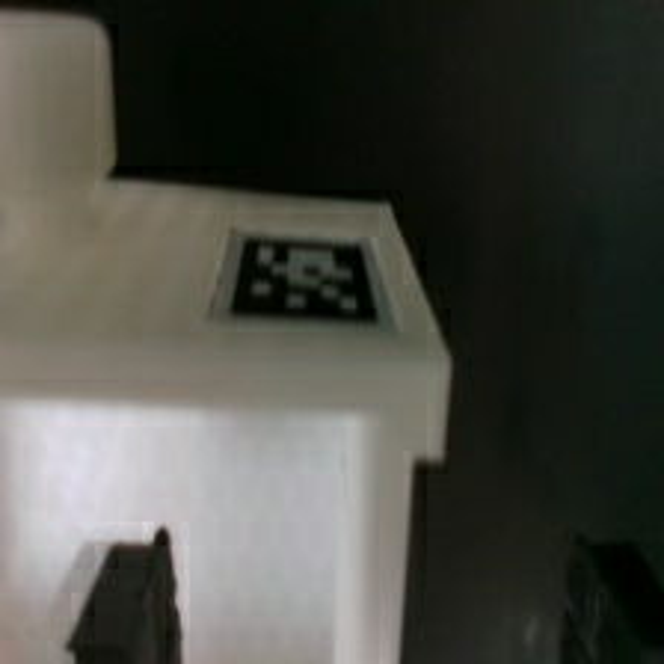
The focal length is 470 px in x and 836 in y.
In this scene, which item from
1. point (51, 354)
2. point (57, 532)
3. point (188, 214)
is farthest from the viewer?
point (57, 532)

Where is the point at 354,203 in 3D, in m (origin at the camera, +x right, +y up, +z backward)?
(0.004, 0.014, -0.095)

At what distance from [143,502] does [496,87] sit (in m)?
0.089

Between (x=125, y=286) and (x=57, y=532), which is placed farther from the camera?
(x=57, y=532)

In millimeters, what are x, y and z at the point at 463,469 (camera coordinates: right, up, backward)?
(30, -19, -109)

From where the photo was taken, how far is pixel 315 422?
0.104 m

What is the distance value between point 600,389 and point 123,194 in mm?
104

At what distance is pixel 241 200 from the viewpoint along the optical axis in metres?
0.092

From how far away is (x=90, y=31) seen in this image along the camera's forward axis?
0.218ft

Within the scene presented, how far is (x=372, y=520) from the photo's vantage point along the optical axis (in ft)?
0.201

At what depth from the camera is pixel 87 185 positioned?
0.070 meters

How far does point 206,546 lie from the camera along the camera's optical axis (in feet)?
0.354

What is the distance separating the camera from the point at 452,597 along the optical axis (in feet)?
0.382

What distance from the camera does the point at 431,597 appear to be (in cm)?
11.6

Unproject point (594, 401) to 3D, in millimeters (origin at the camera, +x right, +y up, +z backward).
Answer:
(59, -10, -108)

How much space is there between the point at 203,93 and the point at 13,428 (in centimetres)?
5.7

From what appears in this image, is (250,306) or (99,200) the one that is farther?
(99,200)

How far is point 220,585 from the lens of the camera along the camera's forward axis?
110 millimetres

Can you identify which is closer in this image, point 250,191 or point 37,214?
point 37,214

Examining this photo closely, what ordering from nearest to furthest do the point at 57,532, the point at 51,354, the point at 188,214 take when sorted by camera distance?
the point at 51,354
the point at 188,214
the point at 57,532

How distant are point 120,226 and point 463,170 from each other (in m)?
0.064

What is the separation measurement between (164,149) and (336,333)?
0.159 ft

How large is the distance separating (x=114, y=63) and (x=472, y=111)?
0.068 meters
